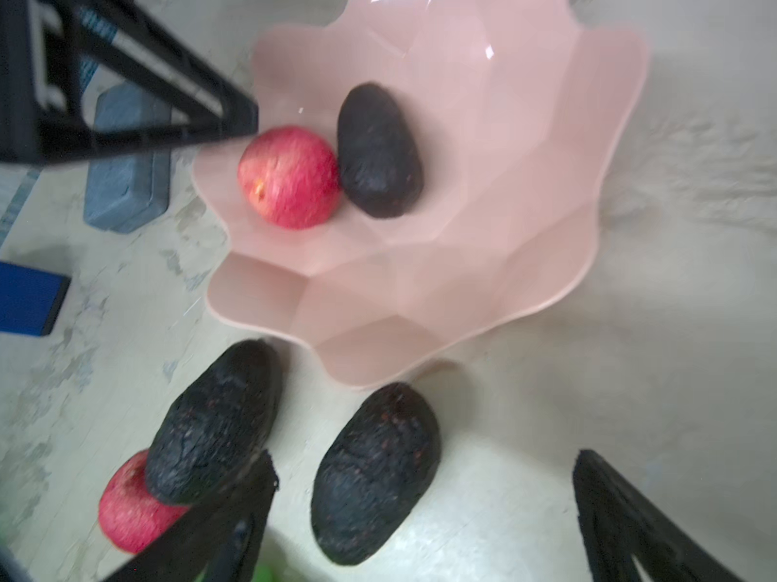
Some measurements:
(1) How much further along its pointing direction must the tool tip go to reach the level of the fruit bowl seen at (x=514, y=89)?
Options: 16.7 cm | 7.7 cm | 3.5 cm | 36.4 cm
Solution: 16.7 cm
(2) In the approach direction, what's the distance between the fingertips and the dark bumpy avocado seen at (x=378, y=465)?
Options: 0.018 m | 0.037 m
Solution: 0.037 m
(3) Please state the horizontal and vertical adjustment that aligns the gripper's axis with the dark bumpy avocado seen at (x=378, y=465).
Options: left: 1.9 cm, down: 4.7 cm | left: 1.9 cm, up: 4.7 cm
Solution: left: 1.9 cm, down: 4.7 cm
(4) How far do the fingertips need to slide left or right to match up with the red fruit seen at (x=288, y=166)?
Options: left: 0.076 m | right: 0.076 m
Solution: left: 0.076 m
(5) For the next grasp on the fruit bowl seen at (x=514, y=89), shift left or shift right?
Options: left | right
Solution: right
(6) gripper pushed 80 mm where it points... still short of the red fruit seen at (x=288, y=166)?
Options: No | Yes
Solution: Yes
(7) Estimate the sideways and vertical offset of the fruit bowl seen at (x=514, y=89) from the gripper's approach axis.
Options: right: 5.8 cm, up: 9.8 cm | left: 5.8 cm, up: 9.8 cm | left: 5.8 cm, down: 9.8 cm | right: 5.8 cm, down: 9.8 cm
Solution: right: 5.8 cm, up: 9.8 cm
